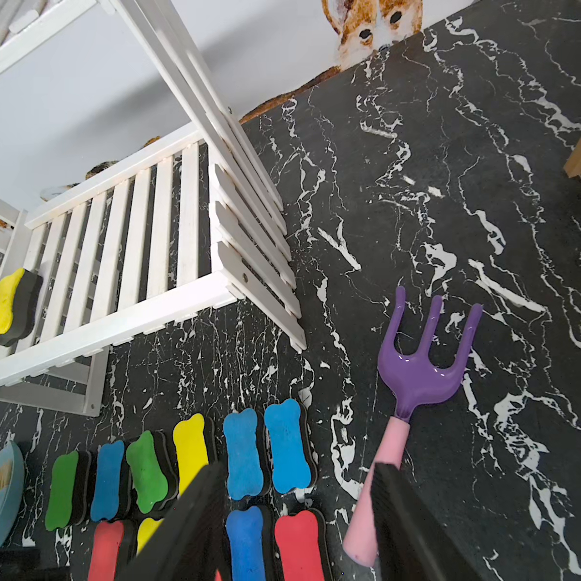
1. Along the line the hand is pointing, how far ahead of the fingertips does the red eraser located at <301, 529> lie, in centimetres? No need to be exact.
9
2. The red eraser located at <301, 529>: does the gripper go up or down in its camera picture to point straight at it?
down
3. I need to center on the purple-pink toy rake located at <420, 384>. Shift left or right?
right
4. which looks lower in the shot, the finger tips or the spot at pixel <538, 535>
the spot at pixel <538, 535>
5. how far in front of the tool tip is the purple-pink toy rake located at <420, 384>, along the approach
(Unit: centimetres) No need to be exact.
16
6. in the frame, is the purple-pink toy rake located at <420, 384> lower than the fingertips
no
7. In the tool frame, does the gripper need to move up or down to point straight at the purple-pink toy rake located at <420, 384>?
down
